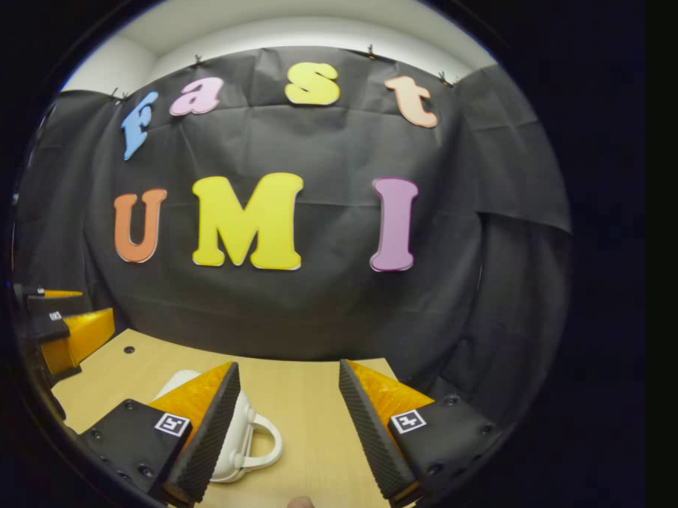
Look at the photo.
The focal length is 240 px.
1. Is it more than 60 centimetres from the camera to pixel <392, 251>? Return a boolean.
true
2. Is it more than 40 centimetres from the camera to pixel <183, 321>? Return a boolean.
true
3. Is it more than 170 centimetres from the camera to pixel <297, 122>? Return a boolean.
false
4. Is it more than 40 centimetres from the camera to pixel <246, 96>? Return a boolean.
true
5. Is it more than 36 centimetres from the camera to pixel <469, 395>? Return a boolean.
true
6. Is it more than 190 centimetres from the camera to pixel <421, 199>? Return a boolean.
false
